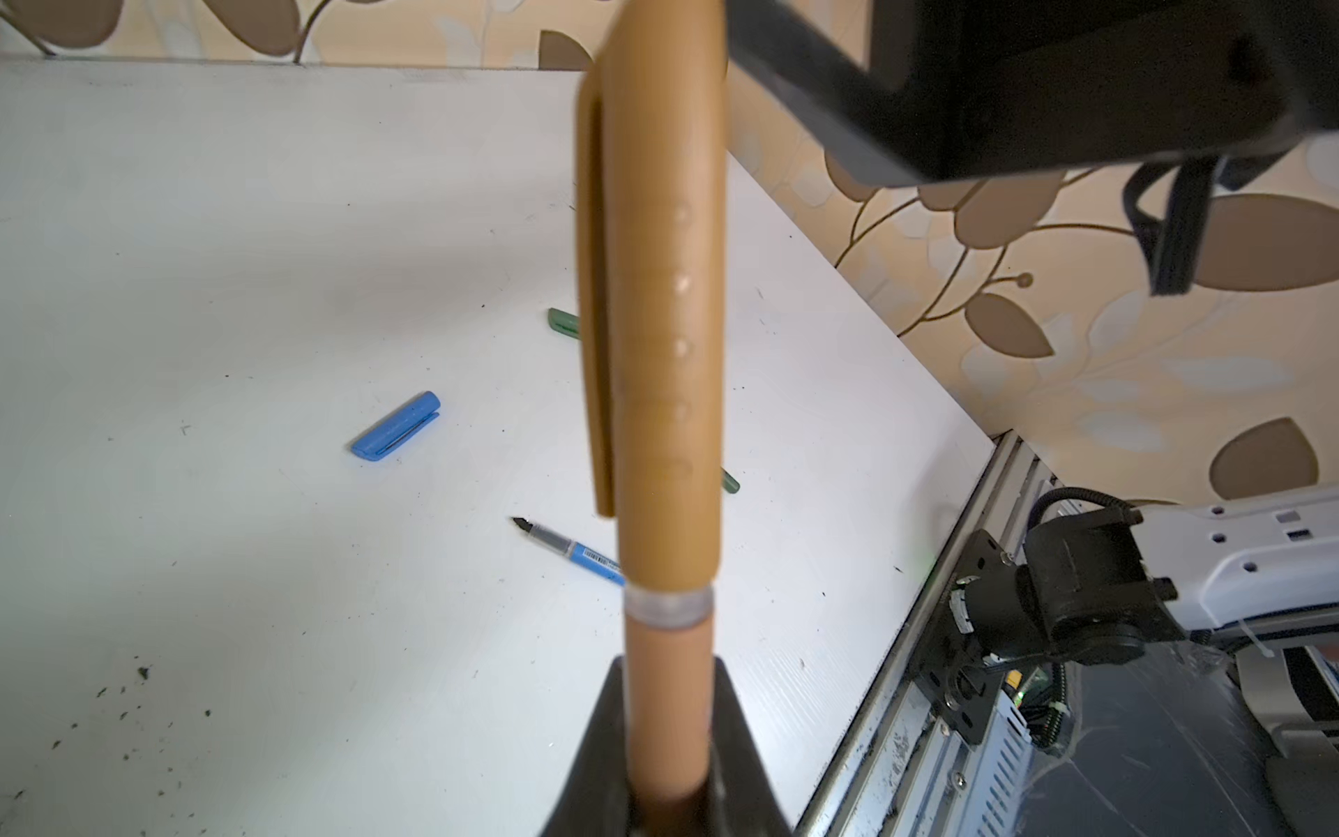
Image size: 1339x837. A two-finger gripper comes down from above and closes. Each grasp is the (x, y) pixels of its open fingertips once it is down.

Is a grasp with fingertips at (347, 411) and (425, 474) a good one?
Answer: Yes

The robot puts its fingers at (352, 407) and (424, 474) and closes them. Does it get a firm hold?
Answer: Yes

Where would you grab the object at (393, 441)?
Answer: [[378, 411], [423, 453]]

